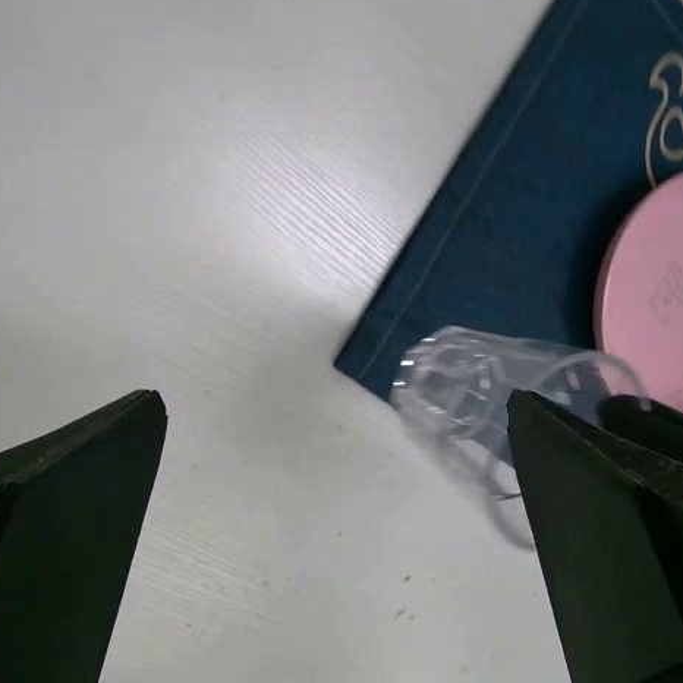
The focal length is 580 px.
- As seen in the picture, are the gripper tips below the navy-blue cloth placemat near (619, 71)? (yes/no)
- Yes.
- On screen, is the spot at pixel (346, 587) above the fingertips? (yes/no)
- No.
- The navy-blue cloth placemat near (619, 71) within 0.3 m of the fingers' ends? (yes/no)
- No.
